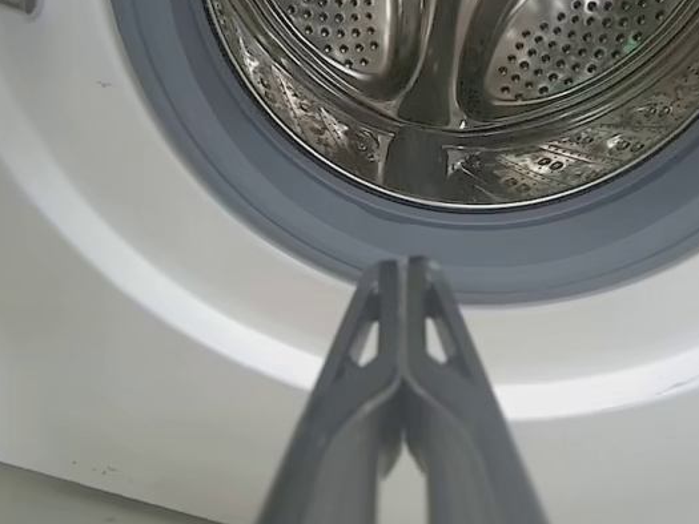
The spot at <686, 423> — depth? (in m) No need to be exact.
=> ~0.39 meters
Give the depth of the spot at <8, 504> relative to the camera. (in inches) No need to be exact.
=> ~21 inches
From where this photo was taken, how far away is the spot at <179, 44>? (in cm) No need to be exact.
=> ~32 centimeters
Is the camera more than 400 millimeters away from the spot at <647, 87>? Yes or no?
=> yes
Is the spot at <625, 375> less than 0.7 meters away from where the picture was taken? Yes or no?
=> yes
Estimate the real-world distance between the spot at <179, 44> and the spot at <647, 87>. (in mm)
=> ~509 millimeters
